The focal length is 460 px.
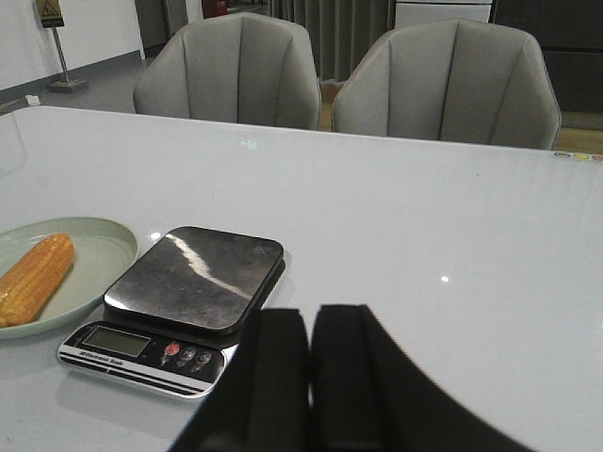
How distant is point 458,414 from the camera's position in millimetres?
78

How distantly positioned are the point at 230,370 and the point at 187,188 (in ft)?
2.059

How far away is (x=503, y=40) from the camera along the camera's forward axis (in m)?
1.000

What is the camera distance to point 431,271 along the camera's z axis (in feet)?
1.651

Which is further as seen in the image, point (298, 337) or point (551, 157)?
point (551, 157)

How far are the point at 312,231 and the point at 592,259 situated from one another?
314 mm

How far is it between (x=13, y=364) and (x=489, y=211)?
0.555 m

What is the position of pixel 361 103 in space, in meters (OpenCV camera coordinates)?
(0.145, -0.259, 1.073)

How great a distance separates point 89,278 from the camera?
50.0 cm

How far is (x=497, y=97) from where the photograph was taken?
100.4 cm

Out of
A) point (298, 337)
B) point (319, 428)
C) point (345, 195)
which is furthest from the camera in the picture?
point (345, 195)

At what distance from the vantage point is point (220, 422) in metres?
0.077

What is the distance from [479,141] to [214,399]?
3.513ft

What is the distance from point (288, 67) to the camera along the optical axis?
3.669ft

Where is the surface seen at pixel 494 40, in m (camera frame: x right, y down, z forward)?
(0.422, -0.377, 1.009)

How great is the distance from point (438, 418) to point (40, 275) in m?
0.468

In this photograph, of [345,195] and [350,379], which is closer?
[350,379]

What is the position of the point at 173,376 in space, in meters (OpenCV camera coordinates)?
(-0.097, 0.125, 0.362)

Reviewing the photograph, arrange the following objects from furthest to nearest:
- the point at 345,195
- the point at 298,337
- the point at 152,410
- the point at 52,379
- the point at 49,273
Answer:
1. the point at 345,195
2. the point at 49,273
3. the point at 52,379
4. the point at 152,410
5. the point at 298,337

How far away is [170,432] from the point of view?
1.133 ft

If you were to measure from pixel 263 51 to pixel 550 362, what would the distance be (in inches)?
38.65

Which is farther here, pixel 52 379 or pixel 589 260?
pixel 589 260

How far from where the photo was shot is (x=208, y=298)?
419mm
